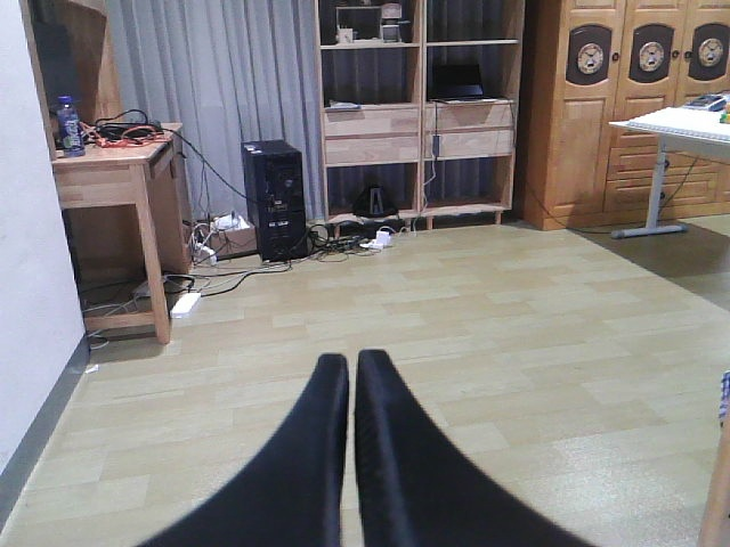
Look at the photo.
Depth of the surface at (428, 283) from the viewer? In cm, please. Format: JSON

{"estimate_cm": 269.4}

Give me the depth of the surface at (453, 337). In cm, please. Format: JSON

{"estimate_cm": 217.2}

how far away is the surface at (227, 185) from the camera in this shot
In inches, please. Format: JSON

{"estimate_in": 140.6}

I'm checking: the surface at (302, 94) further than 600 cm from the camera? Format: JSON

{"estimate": false}

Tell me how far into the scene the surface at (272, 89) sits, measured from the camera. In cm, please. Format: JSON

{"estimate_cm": 346.8}

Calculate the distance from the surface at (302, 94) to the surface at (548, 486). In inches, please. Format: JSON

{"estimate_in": 107.4}

